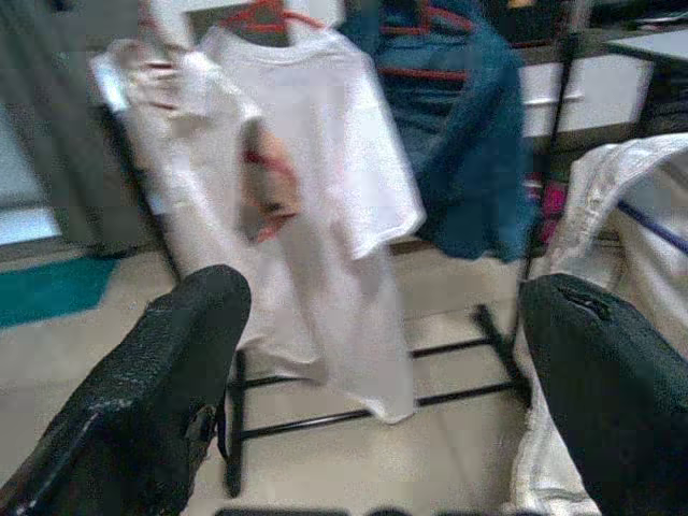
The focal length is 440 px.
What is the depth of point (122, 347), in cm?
6.7
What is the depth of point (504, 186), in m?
0.650
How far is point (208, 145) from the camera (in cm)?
58.4
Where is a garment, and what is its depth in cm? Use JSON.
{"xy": [462, 137], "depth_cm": 59.5}
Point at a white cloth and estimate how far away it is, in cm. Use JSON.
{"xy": [326, 321], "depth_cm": 79.5}
